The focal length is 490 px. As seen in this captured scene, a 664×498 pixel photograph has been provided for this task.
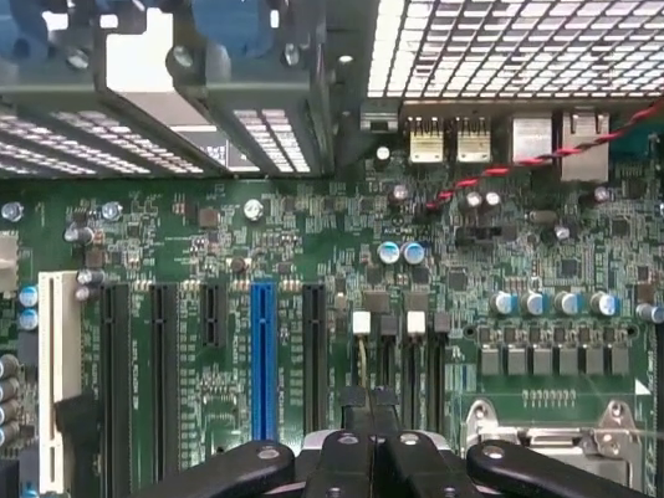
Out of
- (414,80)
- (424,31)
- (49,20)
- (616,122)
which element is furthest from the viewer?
(616,122)

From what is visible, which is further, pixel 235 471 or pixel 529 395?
pixel 529 395

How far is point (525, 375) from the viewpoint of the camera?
0.648ft

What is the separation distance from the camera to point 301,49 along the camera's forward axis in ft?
0.299

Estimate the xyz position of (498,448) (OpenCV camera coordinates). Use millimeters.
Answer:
(35, 43, 103)

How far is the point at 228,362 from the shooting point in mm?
202

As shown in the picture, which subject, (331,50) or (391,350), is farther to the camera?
(391,350)

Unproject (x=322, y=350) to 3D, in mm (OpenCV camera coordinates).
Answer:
(-4, 41, 195)

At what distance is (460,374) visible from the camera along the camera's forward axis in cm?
19.8

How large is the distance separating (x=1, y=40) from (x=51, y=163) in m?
0.088

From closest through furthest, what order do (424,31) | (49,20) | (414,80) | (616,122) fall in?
1. (49,20)
2. (424,31)
3. (414,80)
4. (616,122)

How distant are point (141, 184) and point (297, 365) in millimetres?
99

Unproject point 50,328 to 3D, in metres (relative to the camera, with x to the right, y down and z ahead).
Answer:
(-0.109, 0.031, 0.191)

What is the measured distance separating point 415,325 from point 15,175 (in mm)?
167

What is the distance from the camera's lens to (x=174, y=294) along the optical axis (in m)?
0.202

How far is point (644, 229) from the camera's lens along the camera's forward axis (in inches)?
7.75

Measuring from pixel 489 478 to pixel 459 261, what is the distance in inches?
4.47

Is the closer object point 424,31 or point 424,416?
point 424,31

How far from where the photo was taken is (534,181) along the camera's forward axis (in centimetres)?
19.3

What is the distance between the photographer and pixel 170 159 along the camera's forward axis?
0.542 ft

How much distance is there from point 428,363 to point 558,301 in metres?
0.058

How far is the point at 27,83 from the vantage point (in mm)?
95

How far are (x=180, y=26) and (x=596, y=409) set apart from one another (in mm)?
203
